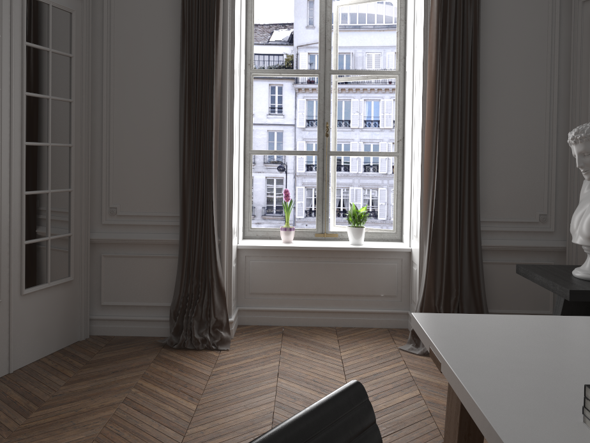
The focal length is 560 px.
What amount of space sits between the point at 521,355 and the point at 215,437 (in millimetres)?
1654

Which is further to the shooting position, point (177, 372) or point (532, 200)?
point (532, 200)

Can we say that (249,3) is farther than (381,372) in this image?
Yes

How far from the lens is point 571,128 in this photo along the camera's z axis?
428 cm

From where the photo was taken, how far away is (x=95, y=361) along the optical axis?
4013 millimetres

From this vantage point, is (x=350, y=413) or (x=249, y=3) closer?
(x=350, y=413)

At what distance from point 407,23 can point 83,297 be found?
3574 millimetres

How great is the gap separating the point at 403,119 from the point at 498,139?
94 cm

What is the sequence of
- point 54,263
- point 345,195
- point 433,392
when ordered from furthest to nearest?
point 345,195 > point 54,263 > point 433,392

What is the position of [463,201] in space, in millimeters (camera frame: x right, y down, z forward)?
(1281, -152, 4299)

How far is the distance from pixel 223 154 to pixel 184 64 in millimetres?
752

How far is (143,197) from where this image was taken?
14.7 ft

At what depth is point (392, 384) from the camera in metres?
3.71

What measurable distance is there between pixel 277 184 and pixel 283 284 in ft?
10.7

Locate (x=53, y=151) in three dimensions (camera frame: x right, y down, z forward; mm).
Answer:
(-1732, -504, 4008)

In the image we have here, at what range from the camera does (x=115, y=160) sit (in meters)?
4.46

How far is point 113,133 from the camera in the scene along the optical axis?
14.6 feet

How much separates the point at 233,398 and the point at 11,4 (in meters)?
2.84

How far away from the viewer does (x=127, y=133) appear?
4439 millimetres

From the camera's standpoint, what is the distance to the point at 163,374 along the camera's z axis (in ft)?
12.4

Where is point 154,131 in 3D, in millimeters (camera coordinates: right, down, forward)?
(-1115, -715, 4431)

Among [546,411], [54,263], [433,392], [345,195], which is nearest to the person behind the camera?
[546,411]

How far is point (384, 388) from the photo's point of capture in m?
3.63
